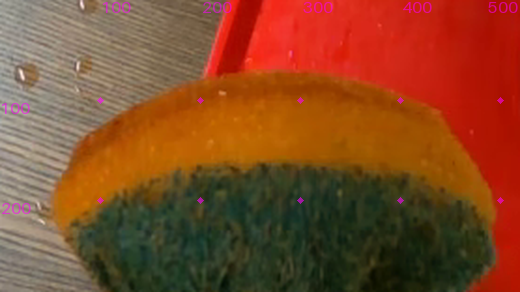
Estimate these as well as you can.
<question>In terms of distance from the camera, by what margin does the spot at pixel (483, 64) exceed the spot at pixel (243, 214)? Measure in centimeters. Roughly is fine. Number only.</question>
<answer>18</answer>
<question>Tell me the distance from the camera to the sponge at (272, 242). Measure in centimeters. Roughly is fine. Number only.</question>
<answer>7</answer>
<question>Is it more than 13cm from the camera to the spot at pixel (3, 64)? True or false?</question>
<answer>true</answer>
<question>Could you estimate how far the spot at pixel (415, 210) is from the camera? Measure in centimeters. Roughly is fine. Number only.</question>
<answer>8</answer>
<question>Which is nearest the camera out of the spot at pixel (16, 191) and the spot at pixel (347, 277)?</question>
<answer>spot at pixel (347, 277)</answer>
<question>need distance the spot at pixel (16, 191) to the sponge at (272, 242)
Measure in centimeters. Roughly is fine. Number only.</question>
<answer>17</answer>
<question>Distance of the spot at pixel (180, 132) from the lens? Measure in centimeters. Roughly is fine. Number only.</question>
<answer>7</answer>
